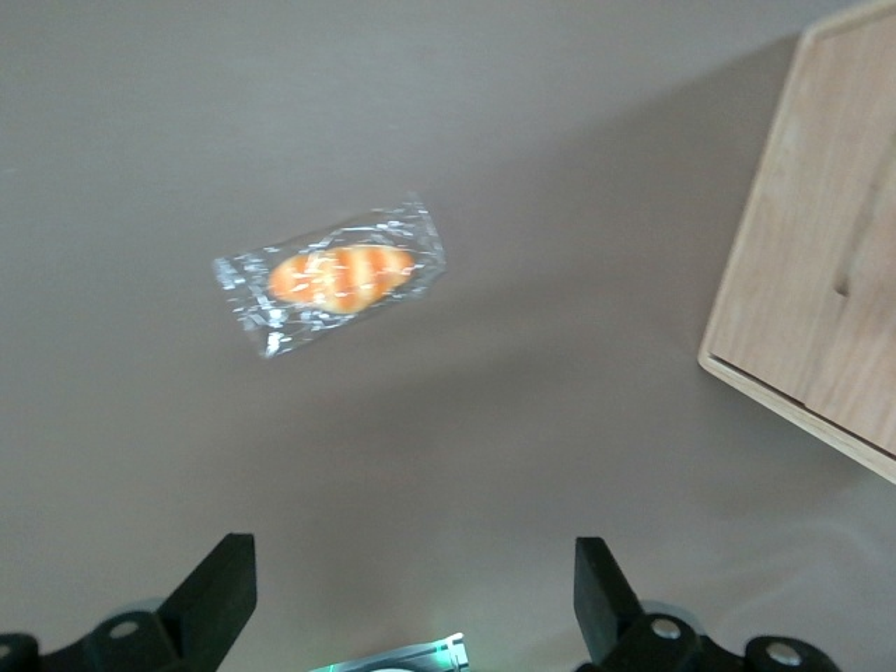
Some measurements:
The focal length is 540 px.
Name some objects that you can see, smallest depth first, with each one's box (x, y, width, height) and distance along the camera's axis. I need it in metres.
- wooden box: [700, 0, 196, 482], 0.438 m
- plastic wrapped bread: [214, 202, 231, 155], 0.494 m

